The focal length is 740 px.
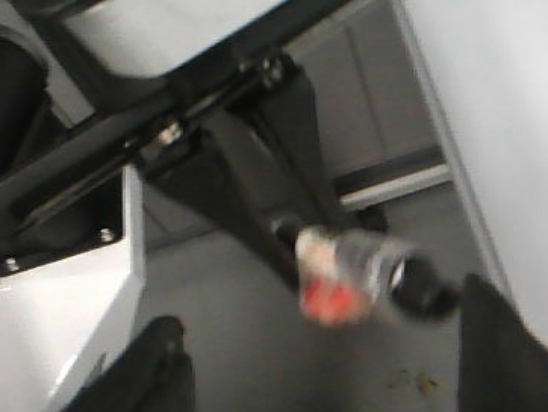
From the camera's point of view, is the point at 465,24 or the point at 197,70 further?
the point at 465,24

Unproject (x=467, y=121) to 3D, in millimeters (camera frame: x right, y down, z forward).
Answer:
(148, -64, 562)

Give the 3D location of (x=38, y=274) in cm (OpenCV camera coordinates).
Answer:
(-16.0, 4.6, 52.5)

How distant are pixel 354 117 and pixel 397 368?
0.42 metres

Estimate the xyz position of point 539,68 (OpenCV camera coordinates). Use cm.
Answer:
(17.3, -8.9, 47.4)

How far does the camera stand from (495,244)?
52.7 centimetres

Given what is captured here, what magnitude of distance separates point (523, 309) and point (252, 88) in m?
0.33

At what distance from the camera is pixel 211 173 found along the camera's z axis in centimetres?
23.4

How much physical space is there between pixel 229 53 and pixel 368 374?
42.42 inches

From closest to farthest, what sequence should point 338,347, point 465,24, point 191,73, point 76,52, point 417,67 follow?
point 76,52 < point 191,73 < point 465,24 < point 417,67 < point 338,347

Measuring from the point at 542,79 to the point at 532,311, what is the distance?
0.15m

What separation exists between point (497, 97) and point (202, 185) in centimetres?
34.7

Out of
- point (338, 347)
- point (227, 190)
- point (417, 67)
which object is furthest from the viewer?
point (338, 347)

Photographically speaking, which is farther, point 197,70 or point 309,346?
point 309,346

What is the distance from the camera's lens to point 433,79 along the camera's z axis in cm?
61.5

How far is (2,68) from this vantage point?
415 millimetres

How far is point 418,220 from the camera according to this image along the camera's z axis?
1339 millimetres

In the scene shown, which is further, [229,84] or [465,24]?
[465,24]

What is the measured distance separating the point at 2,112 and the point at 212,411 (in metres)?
0.95

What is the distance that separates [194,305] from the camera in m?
1.38

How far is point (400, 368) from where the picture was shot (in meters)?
1.22

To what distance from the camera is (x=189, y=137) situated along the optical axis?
0.759ft

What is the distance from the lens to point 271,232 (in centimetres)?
25.2
